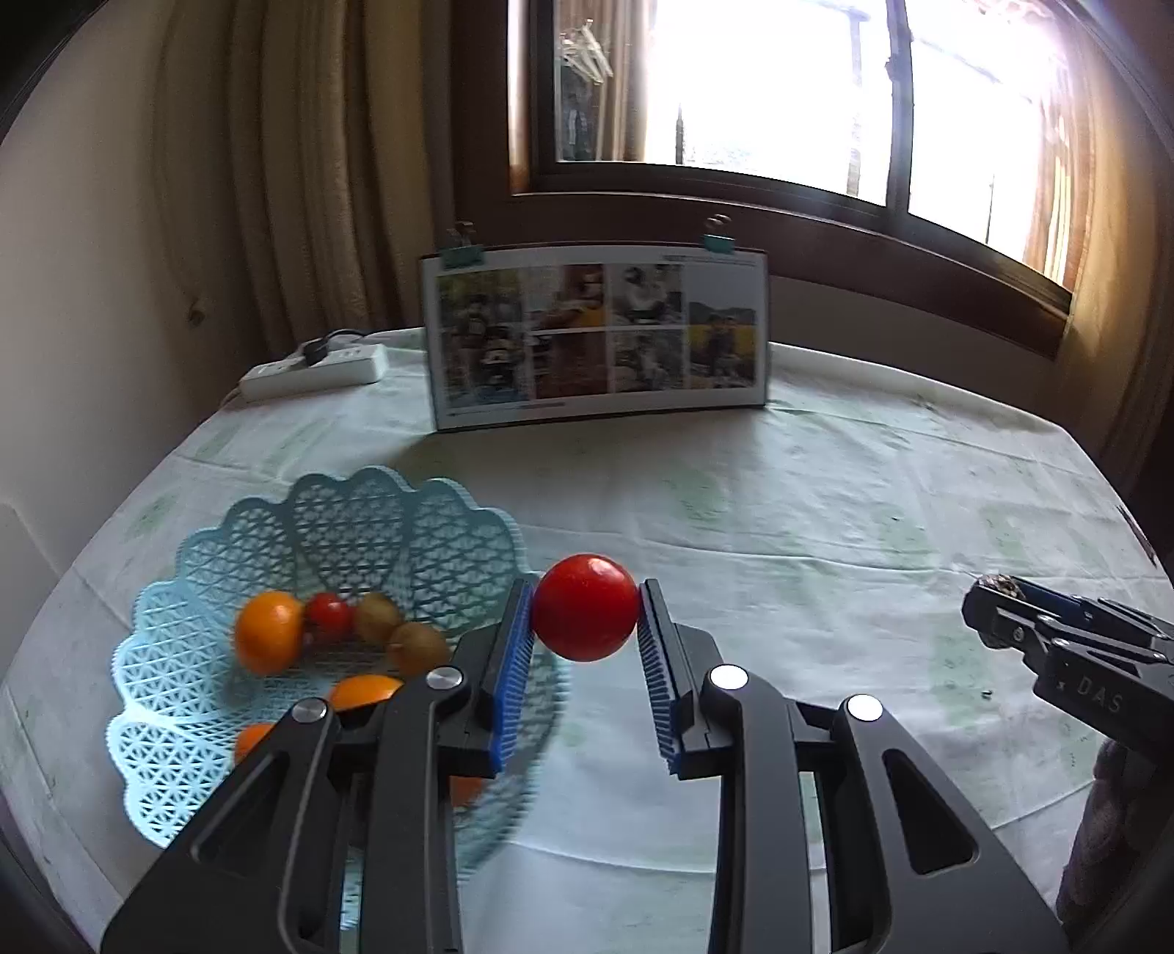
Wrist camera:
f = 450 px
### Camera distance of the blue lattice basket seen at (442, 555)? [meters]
0.210 m.

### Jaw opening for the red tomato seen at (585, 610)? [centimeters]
2.6 cm.

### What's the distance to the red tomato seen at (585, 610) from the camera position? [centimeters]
10.8 cm.

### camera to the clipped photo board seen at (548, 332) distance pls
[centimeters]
34.0 cm.

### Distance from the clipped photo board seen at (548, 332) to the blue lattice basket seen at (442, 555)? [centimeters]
20.4 cm.

